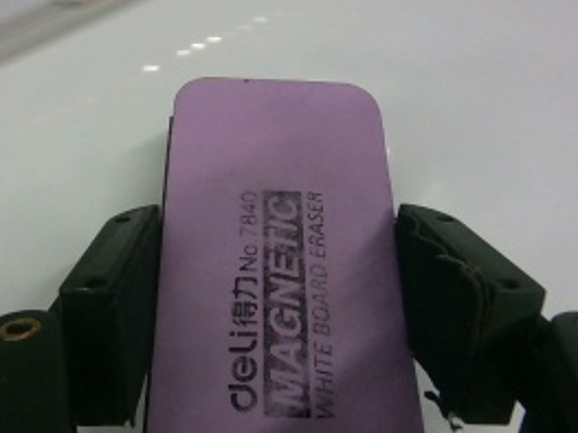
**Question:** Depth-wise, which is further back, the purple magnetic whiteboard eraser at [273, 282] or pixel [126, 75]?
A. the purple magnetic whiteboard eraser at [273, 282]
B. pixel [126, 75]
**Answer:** B. pixel [126, 75]

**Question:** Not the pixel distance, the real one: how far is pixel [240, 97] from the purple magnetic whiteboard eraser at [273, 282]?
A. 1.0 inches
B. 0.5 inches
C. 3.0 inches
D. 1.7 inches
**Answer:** D. 1.7 inches

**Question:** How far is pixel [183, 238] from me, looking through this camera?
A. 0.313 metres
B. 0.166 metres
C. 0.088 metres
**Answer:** C. 0.088 metres

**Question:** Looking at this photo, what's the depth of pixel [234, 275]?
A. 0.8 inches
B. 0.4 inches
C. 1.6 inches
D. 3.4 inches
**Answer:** D. 3.4 inches

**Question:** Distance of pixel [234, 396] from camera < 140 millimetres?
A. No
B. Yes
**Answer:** B. Yes

